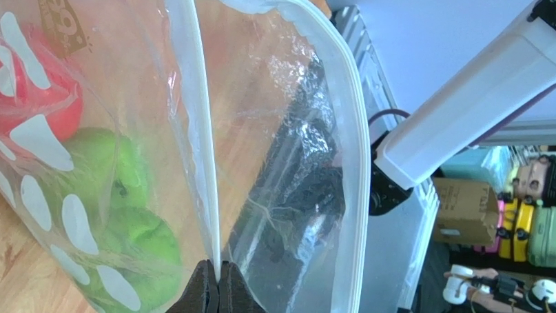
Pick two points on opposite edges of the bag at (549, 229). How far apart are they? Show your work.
True size ~ 50.3 cm
Edge pixels: (543, 267), (553, 207)
Size in pixels = sqrt((553 - 543)**2 + (267 - 207)**2) = 61 px
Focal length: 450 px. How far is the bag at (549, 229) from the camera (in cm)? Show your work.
Distance from the camera = focal length * true size / size in pixels = 450 * 50.3 / 61 = 371.1 cm
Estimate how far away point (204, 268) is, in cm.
13.1
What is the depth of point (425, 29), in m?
0.680
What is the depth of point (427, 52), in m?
0.717
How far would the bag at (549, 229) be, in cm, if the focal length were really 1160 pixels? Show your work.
Distance from the camera = focal length * true size / size in pixels = 1160 * 50.3 / 61 = 956.5 cm
